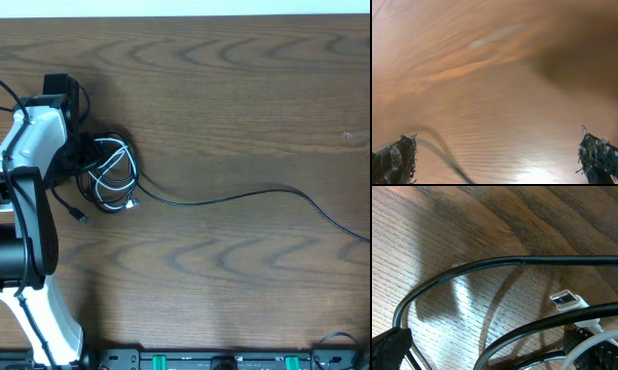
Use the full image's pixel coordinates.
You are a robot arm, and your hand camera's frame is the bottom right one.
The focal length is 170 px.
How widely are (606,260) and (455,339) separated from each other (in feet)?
0.331

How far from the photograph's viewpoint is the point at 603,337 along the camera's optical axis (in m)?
0.078

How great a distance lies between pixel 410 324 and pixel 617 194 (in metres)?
0.136

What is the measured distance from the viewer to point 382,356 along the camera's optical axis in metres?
0.065

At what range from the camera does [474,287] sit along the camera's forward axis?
9.7 cm

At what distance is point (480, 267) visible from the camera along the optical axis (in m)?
0.090

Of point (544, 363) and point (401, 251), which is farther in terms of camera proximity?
point (544, 363)

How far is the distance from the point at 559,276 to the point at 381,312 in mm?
116

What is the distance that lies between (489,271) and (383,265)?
63 millimetres

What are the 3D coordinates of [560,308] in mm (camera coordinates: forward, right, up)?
(92, 36, -17)

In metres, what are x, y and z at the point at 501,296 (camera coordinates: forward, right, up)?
(0.098, 0.004, -0.011)

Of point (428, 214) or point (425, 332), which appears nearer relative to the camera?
point (428, 214)

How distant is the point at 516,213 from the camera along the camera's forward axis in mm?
80

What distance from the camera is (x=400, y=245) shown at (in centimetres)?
9.0

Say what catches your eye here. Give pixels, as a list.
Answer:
- white cable [569, 303]
- black cable [529, 261]

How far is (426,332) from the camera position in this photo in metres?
0.112

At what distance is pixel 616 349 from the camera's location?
0.226 feet

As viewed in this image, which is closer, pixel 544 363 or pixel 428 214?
pixel 428 214
